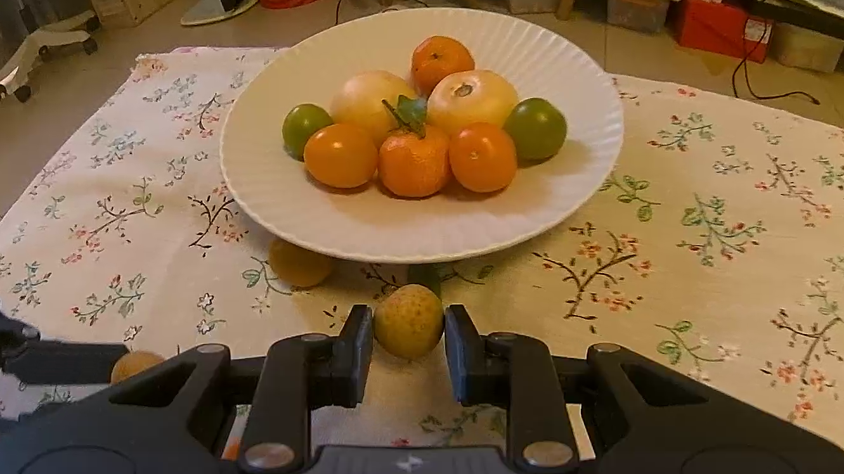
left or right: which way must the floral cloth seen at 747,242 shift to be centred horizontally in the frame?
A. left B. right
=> A
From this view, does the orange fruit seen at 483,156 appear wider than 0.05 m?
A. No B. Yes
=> A
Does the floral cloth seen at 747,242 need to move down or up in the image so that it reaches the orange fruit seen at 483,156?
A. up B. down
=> A
